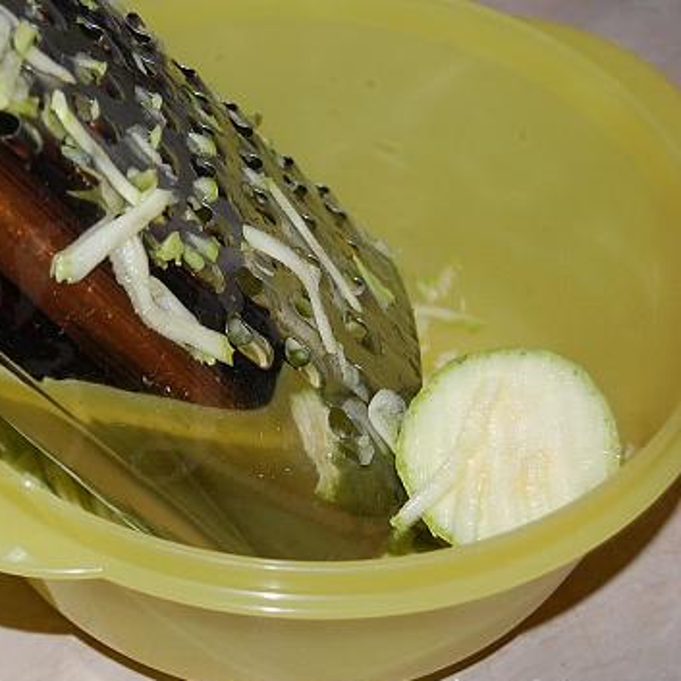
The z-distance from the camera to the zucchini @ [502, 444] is 24 inches.
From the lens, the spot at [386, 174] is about 28 inches away.
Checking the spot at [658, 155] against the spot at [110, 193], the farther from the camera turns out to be the spot at [658, 155].
